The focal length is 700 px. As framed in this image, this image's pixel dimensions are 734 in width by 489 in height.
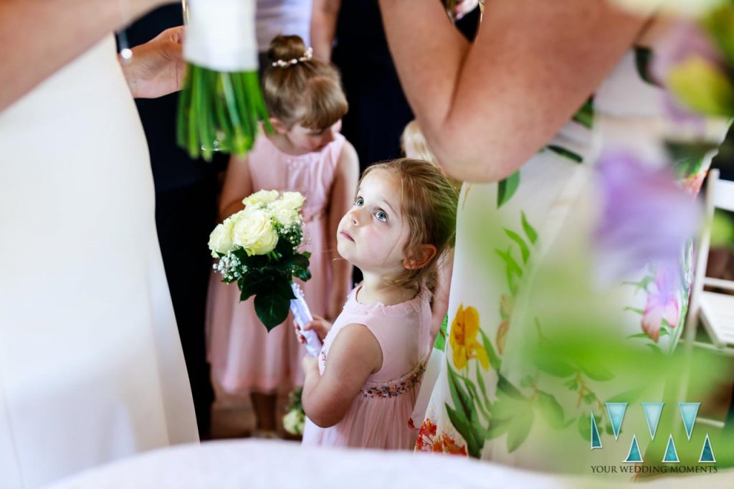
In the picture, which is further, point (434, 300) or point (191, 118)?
point (434, 300)

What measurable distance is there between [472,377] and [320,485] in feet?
0.93

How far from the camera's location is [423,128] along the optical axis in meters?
0.68

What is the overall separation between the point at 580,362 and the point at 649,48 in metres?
0.30

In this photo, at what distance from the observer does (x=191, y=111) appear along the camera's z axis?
633 mm

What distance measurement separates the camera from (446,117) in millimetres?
649

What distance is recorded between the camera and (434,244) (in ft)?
3.48

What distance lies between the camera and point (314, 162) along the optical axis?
1.24 meters

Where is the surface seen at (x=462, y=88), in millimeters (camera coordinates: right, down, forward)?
(87, -142, 640)

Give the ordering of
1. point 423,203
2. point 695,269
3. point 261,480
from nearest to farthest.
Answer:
point 261,480 < point 695,269 < point 423,203

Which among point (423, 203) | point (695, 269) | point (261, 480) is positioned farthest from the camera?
point (423, 203)

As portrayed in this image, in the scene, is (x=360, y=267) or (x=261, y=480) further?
(x=360, y=267)

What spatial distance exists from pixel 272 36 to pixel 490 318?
0.41m

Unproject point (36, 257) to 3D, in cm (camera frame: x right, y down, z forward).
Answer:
(-37, 1, 78)

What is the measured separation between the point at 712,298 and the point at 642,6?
1.50 feet

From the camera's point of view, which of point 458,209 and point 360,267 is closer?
point 458,209

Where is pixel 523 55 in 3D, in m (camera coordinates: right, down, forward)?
(0.14, -0.17, 0.62)

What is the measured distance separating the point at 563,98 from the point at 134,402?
62cm

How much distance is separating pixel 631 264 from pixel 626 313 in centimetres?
6

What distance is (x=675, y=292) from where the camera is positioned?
2.63 feet

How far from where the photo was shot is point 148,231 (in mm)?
875

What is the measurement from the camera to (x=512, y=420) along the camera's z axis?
0.81 metres

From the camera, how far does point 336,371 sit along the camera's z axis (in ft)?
3.42
